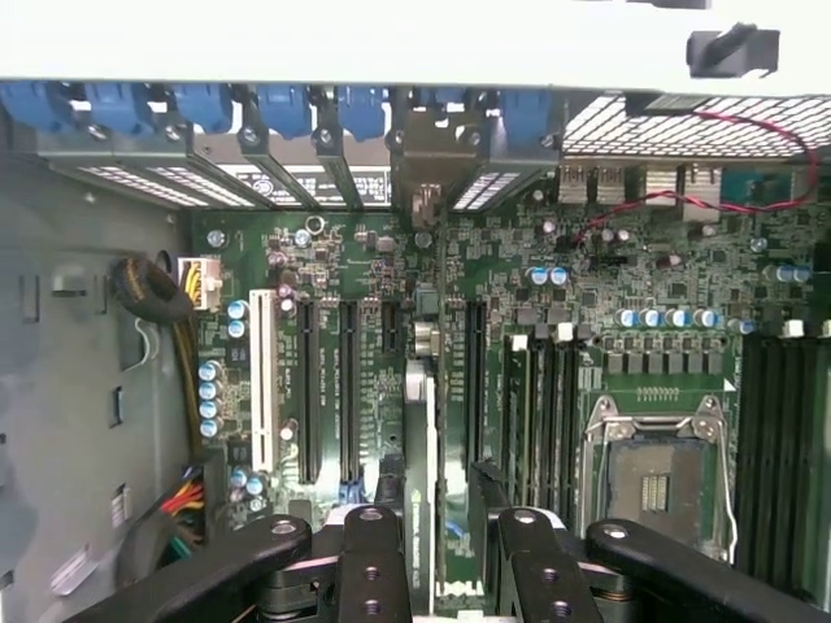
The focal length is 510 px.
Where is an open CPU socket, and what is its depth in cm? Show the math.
Location: (657, 487)
Edge pixels: (582, 477), (727, 477)
Apparent size = 727 - 582 = 145 px
Physical size ~ 7.7 cm
Distance from the camera = focal length * physical size / apparent size = 510 * 7.7 / 145 = 27.1 cm
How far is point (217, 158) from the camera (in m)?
0.148
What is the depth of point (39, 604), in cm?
15.1
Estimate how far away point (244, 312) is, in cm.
24.4
